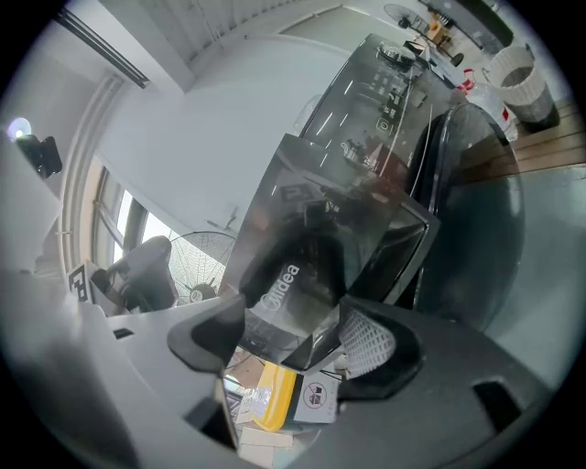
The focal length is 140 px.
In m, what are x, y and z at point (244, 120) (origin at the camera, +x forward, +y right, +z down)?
(0.836, -0.357, -0.817)

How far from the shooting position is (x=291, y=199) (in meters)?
0.091

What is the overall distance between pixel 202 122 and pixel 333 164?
136.2 centimetres

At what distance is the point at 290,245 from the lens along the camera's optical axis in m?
0.095

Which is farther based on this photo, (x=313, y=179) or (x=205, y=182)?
(x=205, y=182)

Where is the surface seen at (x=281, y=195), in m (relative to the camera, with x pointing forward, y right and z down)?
(0.092, -0.008, -0.024)

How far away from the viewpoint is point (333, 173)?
8.5 cm

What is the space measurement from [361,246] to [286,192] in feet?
0.209

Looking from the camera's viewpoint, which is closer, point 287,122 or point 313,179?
point 313,179

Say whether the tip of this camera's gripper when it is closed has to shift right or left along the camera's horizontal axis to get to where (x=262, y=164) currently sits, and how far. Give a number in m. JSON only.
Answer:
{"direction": "left", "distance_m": 0.198}

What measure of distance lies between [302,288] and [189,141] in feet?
4.484

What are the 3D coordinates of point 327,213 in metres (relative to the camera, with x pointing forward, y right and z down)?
(0.090, 0.022, -0.011)

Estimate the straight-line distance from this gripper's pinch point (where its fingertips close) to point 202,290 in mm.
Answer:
783

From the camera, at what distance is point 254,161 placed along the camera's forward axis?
33.72 inches

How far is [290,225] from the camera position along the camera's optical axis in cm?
9.4

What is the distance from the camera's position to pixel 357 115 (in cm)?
10.2

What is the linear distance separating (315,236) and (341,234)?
0.059 feet

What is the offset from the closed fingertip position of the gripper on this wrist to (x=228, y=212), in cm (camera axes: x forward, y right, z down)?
(77.5, -43.0, -18.0)

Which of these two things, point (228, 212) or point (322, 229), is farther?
point (228, 212)

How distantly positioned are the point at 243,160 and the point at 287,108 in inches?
20.45

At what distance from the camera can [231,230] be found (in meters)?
0.880

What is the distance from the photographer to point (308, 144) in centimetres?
8.4

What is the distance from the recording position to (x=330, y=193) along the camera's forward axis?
0.088 metres

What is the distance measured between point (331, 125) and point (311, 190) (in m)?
0.074

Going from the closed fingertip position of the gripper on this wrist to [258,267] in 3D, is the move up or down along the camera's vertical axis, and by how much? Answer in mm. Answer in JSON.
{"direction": "up", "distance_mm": 26}
